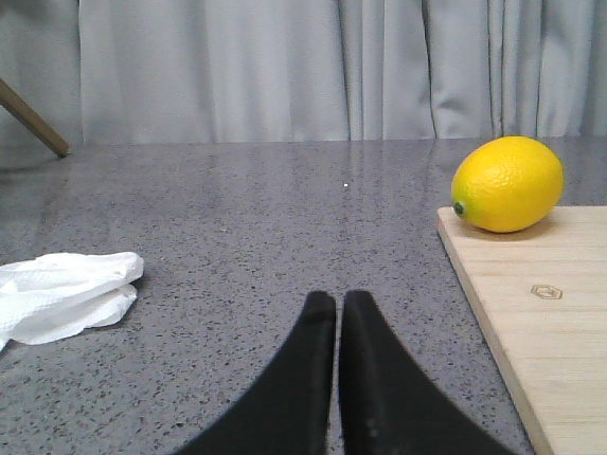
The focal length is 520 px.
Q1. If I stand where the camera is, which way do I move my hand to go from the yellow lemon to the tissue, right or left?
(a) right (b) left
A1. (b)

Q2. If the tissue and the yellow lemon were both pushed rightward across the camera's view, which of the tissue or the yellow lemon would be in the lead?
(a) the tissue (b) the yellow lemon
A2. (b)

